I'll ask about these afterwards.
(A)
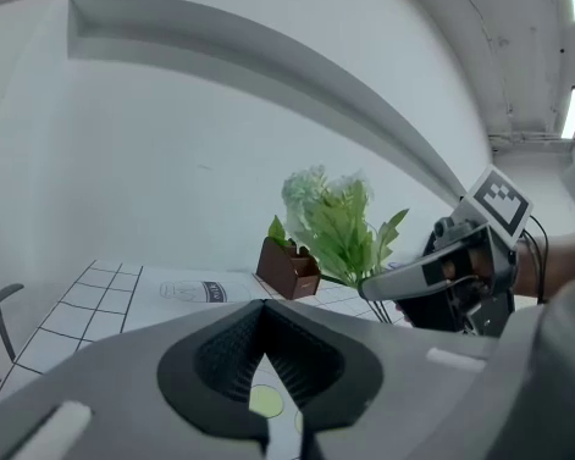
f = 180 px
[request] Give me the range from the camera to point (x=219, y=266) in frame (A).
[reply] 59.0 cm
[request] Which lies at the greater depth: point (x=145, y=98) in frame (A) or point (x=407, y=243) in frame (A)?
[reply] point (x=407, y=243) in frame (A)
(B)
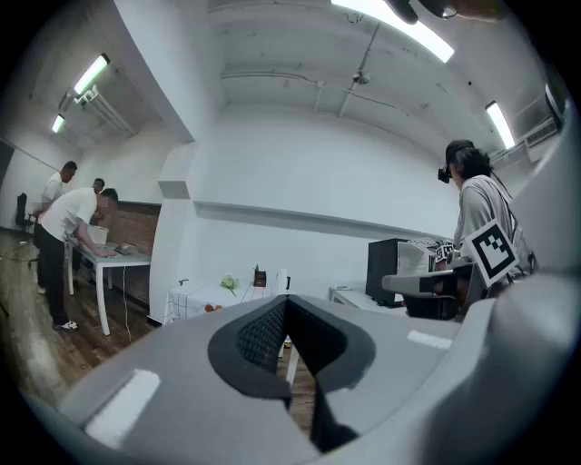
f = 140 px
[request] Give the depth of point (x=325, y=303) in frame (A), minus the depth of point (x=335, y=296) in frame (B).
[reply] -77.8 cm
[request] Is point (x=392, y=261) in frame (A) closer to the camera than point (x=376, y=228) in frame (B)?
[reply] yes
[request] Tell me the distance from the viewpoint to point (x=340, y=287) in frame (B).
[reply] 130.3 cm
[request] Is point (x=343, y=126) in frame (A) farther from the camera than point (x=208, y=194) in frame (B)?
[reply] no
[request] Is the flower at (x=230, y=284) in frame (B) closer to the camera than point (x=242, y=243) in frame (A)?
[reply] no
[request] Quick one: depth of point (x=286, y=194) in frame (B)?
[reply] 131.4 cm
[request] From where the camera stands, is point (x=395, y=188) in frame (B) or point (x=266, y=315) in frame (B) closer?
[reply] point (x=266, y=315) in frame (B)
